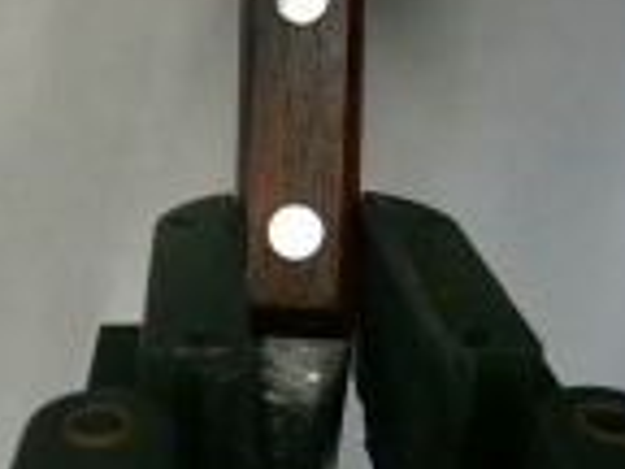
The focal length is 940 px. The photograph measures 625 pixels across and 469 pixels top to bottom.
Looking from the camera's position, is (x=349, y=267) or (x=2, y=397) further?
(x=2, y=397)

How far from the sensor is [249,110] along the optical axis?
3.51 inches

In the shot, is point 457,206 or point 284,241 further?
point 457,206

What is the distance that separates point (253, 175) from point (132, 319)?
6.2cm

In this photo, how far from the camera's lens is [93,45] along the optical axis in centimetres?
14.6

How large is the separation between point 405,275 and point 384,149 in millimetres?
81

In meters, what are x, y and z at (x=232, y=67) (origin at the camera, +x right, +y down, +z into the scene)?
(-0.013, -0.027, 0.153)

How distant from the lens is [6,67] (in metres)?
0.142

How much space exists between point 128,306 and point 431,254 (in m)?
0.072

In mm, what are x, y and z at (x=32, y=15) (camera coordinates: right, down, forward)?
(-44, -35, 144)

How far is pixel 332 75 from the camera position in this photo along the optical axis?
0.291ft

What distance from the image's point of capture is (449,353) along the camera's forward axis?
7.0cm

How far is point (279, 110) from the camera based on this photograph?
8.9 centimetres

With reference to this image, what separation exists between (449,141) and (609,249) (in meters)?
0.035

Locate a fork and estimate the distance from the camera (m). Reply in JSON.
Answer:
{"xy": [301, 97], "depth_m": 0.089}

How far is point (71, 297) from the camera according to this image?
0.466 ft

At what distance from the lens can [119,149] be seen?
0.480 ft
